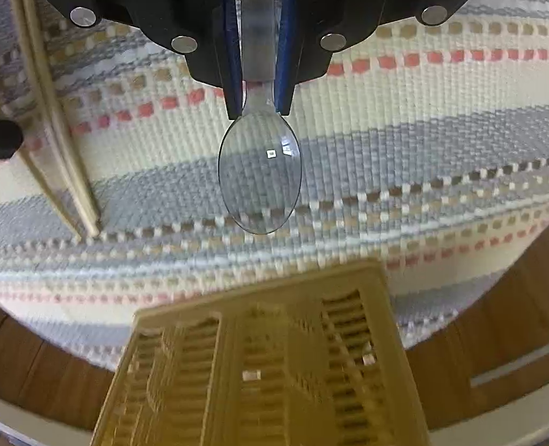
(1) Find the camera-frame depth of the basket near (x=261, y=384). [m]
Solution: 0.149 metres
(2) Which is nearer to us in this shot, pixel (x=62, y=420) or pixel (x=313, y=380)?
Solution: pixel (x=313, y=380)
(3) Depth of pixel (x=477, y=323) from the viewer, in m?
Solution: 0.355 metres
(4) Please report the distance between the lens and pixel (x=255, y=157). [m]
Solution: 0.142 metres
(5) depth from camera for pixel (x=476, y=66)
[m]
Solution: 0.128 metres
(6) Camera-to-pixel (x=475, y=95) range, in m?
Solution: 0.137 metres
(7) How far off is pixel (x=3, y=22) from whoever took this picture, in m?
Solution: 0.107 metres
